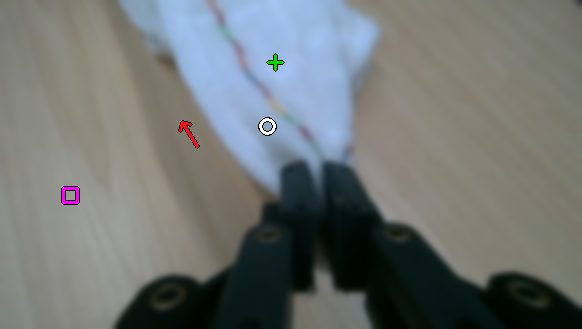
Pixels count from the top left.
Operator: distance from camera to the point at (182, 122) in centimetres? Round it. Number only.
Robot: 17
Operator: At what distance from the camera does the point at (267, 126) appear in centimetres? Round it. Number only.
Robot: 12
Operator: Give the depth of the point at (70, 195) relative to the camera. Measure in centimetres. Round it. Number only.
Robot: 14
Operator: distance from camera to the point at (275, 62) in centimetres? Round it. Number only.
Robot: 14
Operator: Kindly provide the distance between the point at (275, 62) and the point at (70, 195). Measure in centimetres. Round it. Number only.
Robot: 12
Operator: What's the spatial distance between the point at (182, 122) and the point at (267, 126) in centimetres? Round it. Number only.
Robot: 7
